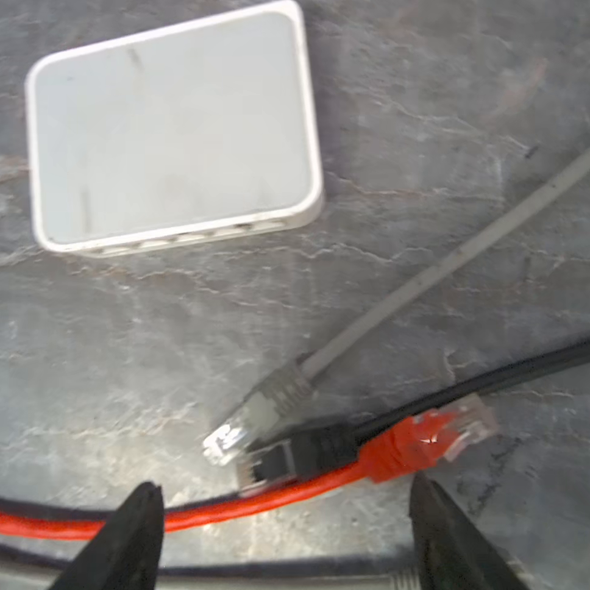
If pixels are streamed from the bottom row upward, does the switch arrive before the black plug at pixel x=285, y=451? no
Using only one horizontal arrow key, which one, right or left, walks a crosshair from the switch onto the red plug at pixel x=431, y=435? right
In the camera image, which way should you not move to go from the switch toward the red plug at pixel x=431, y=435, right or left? left
